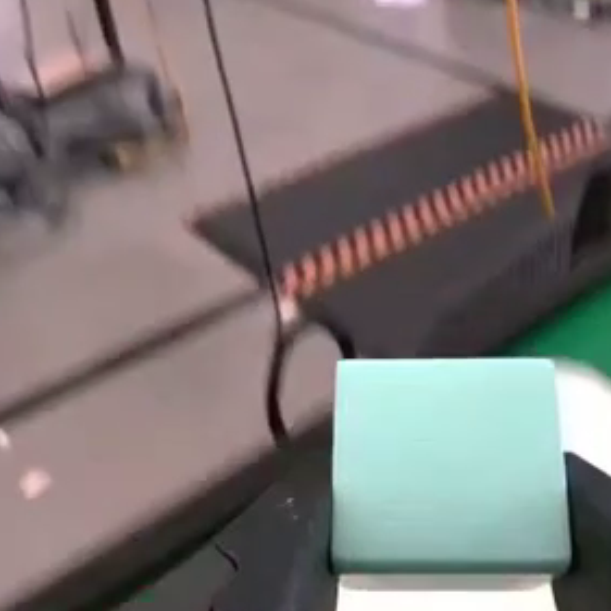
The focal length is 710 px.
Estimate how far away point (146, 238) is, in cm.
205.8
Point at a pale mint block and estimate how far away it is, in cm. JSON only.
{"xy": [451, 466], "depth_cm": 9.5}
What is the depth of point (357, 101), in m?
2.755
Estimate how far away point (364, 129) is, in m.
2.555
